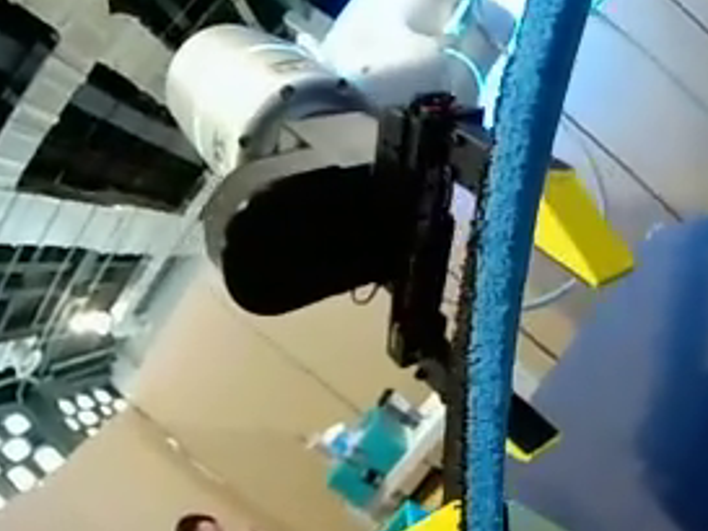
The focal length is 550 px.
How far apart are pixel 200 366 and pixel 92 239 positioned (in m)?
3.870

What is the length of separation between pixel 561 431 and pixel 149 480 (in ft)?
7.647

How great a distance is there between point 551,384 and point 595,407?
0.755ft

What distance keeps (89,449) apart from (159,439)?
0.401 metres

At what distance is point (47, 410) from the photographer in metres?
5.809

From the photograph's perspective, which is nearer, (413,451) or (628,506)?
(628,506)

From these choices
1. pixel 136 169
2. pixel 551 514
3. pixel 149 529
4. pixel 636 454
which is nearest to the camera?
pixel 636 454

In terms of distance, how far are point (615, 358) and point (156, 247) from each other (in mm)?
6710

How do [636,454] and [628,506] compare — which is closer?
[628,506]

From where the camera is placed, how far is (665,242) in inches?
35.43

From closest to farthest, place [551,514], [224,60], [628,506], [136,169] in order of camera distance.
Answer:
[224,60] < [628,506] < [551,514] < [136,169]

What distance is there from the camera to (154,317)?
7094 mm

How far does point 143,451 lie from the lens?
2.590m

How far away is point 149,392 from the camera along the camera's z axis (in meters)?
2.694

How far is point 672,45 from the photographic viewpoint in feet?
6.458

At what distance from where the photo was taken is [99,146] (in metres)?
5.268

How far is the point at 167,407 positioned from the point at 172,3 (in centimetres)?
396.0

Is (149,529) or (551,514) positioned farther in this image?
(149,529)

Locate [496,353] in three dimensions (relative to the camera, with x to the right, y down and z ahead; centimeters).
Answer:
(1.8, 1.1, 6.8)

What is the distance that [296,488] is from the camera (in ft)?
8.301

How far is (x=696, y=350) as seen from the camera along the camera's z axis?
563mm

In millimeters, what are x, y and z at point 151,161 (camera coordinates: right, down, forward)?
(-2475, -1232, 6224)

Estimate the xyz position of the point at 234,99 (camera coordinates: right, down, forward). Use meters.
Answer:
(-0.074, -0.097, 0.311)
